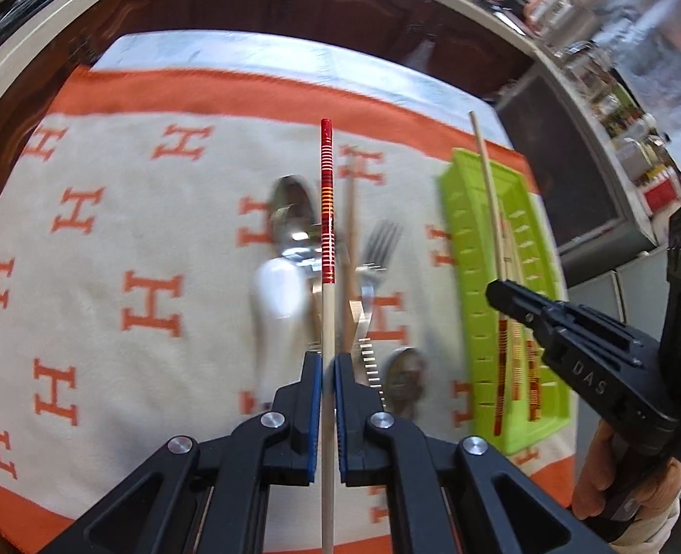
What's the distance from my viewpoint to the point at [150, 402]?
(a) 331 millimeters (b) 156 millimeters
b
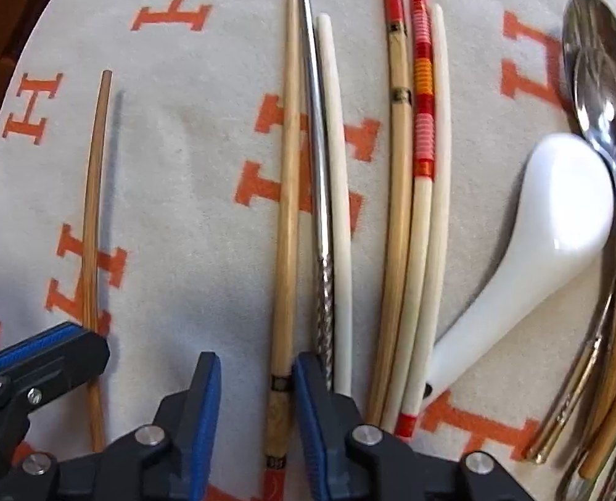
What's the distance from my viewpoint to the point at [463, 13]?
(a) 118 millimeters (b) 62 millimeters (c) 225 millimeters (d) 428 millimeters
a
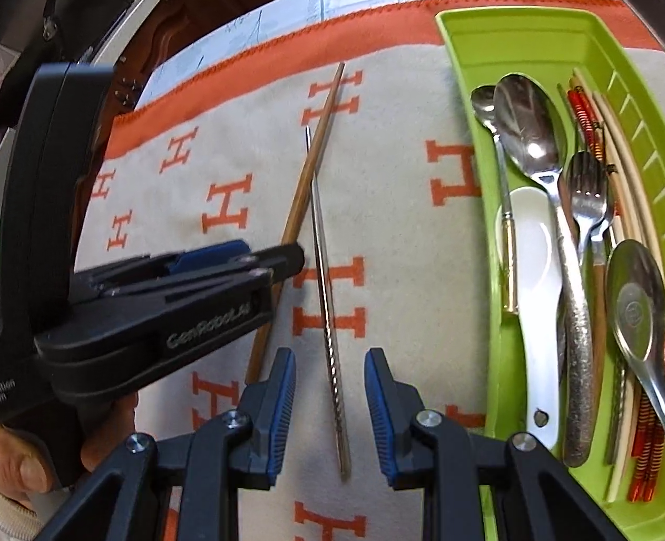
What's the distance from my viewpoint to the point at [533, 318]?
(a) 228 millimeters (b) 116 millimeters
b
